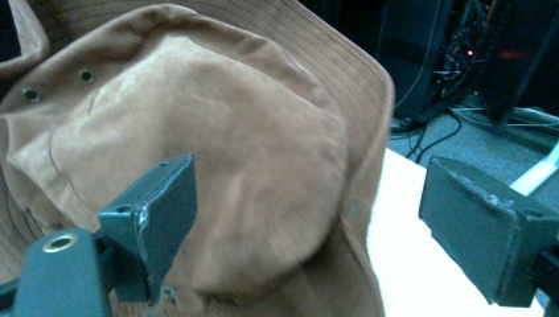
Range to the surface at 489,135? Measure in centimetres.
156cm
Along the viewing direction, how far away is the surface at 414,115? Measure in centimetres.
154cm
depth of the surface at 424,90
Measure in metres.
1.44m
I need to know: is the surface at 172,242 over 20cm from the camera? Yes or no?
No
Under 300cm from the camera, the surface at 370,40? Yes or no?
Yes
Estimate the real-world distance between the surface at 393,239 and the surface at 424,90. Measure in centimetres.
131cm
